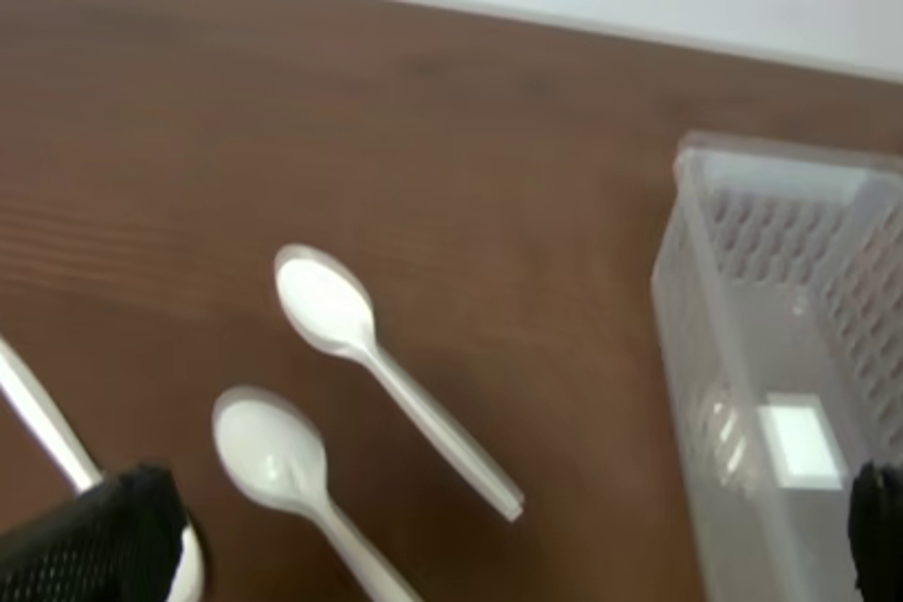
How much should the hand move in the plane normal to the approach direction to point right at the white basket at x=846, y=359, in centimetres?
The gripper should go 18.5 cm to the right and 15.2 cm down.
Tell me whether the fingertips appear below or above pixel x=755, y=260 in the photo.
In the photo, the fingertips are below pixel x=755, y=260.
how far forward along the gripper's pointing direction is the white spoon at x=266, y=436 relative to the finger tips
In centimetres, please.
Around 17.3 cm to go.
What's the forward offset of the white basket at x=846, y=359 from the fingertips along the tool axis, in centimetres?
That'd be 25.3 cm.
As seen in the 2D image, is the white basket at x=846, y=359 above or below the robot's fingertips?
The white basket at x=846, y=359 appears above the robot's fingertips in the 2D image.
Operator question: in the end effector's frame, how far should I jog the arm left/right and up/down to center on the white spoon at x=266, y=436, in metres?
To center the white spoon at x=266, y=436 on the tool axis, the gripper moves 0.106 m to the left and 0.138 m down.
